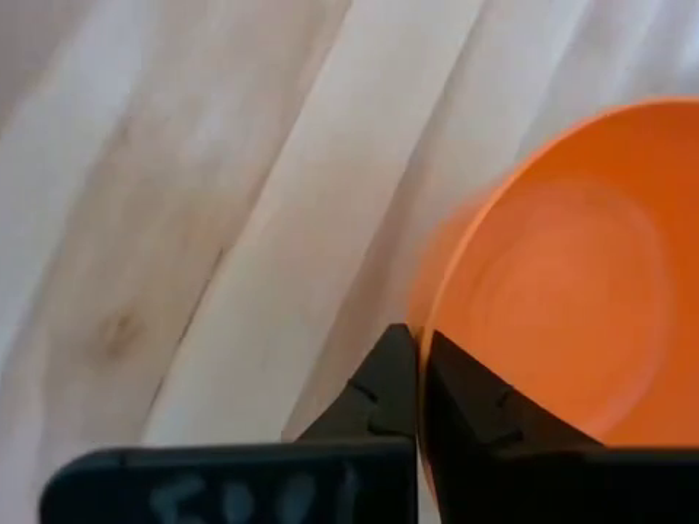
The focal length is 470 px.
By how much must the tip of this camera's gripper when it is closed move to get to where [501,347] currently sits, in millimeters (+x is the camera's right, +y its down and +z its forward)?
(30, 6, 34)

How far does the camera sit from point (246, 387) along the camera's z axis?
0.16 m

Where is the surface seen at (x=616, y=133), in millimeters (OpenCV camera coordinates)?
(70, -34, 119)

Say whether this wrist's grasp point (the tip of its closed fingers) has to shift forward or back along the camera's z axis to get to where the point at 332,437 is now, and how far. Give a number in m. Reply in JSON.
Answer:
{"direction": "back", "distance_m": 0.049}

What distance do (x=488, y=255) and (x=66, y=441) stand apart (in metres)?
0.13

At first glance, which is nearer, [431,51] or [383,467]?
[383,467]

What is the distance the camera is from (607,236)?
140mm

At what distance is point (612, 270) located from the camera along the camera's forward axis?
143 mm

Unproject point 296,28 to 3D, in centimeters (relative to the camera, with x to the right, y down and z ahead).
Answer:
(-1.6, -7.2, 14.7)

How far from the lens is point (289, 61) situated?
0.486 ft

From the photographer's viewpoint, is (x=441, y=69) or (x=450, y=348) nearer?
(x=450, y=348)

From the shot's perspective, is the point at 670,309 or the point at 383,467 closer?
the point at 383,467

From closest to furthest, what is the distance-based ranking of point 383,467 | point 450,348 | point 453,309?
point 383,467 < point 450,348 < point 453,309

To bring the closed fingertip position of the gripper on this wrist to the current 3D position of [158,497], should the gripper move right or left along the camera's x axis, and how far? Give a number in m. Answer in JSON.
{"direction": "left", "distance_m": 0.032}

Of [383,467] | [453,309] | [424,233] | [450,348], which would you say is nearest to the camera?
[383,467]

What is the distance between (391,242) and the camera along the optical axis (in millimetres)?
178

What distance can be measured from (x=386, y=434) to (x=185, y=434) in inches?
4.59

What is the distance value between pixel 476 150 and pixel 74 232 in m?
0.14

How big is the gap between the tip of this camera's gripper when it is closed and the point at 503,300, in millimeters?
44

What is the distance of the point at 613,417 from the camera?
0.15 m

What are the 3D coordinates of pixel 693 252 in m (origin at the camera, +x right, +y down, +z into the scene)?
(0.106, -0.003, 0.138)

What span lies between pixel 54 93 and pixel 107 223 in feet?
0.11

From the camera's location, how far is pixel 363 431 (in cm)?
6.1

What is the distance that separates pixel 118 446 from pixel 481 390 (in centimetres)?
12.2

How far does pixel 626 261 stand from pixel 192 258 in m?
0.13

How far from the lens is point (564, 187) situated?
13.3 cm

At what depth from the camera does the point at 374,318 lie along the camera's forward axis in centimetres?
18.2
